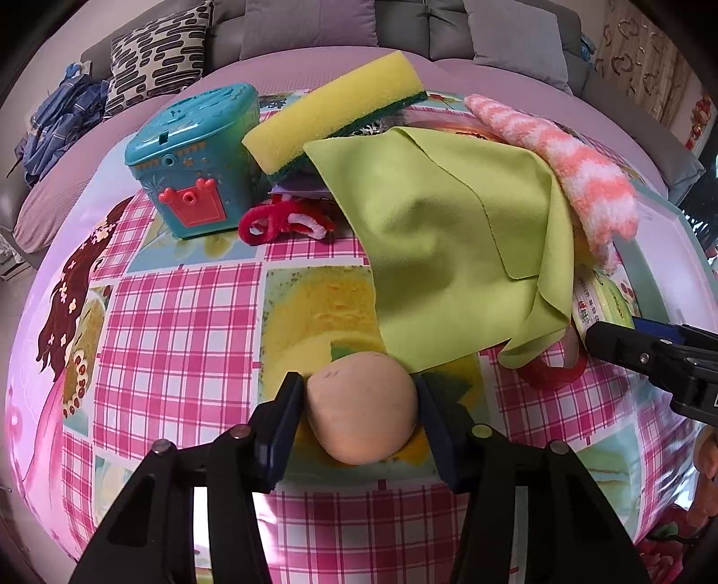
Distance of the teal toy box seen at (193,157) from the lens? -> 11.0cm
What's the range from the camera to the point at (127,299)? -> 14.4cm
Between the yellow sponge seen at (335,112) and the point at (496,523), which is further from where the shot was taken? -> the yellow sponge seen at (335,112)
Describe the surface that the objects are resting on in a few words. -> A table with a pink checked, picture-printed cover
How far off is the point seen at (278,220) from whoever took this picture? -> 15.2cm
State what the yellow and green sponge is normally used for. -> It is normally used for scrubbing and washing dishes or surfaces.
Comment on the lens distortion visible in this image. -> The image has a wide-angle, fisheye look, with curved edges and dark corners.
